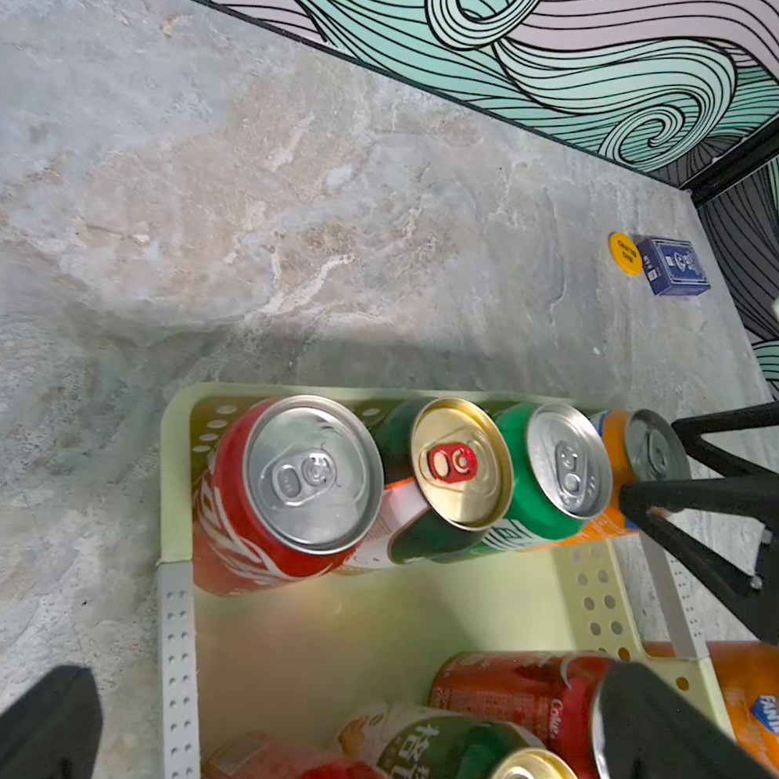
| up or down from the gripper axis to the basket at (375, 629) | Down. |
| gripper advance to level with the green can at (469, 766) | 0.045 m. |
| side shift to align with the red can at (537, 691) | 0.083 m to the right. |
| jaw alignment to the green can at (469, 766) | 0.042 m to the right and 0.102 m down. |
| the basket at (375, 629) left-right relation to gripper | Right. |
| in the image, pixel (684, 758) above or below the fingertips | Below. |
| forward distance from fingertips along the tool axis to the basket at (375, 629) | 0.147 m. |
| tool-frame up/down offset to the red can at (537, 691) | 0.124 m down. |
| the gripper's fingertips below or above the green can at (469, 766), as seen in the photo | Above. |
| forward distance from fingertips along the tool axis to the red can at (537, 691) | 0.087 m. |
